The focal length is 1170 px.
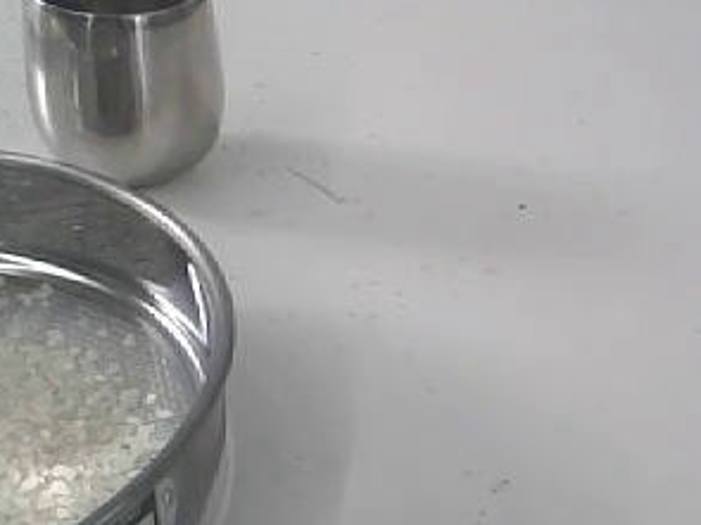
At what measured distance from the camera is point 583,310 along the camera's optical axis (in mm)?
440

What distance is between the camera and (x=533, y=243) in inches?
18.88

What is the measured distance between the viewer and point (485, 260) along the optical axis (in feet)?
1.540

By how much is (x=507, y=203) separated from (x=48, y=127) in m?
0.194

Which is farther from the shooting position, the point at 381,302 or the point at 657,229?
the point at 657,229

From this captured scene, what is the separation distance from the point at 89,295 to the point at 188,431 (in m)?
0.133

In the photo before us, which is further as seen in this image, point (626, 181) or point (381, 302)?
point (626, 181)

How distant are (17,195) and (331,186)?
0.134 metres

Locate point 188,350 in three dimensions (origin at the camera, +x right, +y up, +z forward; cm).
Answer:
(-5.5, -3.0, 40.6)

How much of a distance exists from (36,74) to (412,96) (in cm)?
18.7

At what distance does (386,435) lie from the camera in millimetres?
381

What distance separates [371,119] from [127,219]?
183mm

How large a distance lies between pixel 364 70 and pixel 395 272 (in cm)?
18.5

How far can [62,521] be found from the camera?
34.8 cm

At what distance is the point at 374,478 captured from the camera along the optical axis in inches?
14.38

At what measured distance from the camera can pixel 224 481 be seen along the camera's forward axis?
14.35 inches

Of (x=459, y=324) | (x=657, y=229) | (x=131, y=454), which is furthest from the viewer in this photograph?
(x=657, y=229)

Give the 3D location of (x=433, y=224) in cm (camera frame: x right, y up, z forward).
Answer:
(3.5, 1.6, 49.1)

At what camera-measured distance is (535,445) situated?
377 millimetres

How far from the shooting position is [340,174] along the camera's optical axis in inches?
20.69

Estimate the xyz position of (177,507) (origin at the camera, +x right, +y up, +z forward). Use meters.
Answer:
(-0.048, -0.068, 0.328)

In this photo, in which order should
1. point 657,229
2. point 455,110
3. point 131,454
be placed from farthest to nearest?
1. point 455,110
2. point 657,229
3. point 131,454

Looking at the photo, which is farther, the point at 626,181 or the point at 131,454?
the point at 626,181
